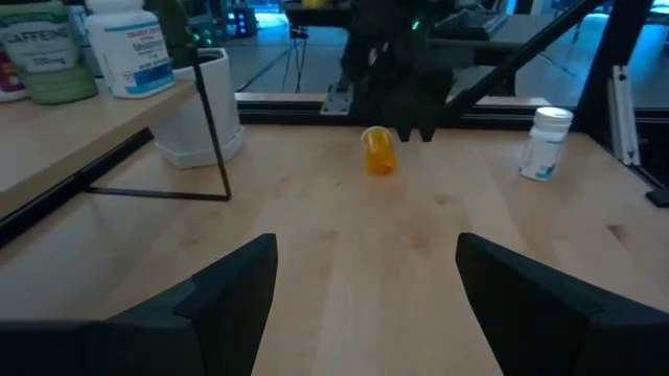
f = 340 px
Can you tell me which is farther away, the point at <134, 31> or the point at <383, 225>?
the point at <383, 225>
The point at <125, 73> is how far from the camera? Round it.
28 cm
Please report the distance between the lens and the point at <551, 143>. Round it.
40 cm
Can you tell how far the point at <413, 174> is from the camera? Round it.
45 cm
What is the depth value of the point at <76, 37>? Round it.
28 cm
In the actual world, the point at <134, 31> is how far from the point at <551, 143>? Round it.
45 cm
